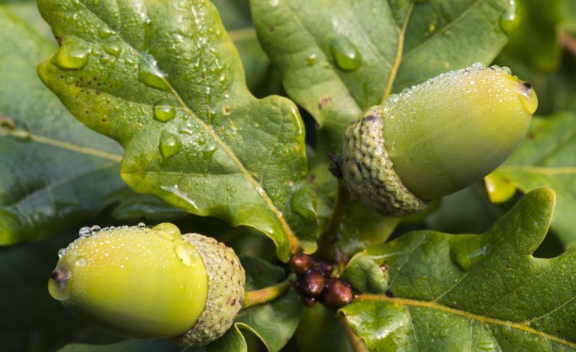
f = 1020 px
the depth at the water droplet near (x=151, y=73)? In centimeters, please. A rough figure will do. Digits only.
13
